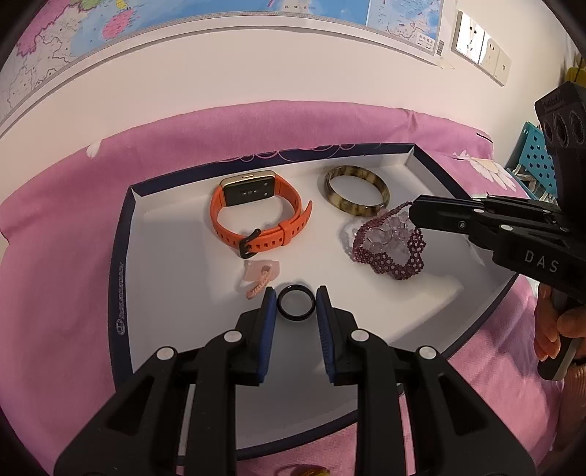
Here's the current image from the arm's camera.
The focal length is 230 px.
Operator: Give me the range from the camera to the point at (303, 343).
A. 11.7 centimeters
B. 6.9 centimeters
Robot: A
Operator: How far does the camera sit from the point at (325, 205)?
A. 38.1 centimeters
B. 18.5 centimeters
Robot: B
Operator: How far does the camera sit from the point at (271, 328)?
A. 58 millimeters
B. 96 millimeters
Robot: B
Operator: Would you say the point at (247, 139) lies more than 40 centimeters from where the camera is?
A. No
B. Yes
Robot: A
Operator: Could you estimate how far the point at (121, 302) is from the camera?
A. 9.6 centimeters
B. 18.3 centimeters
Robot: A
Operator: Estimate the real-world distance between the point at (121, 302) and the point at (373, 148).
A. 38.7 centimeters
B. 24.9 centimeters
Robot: B
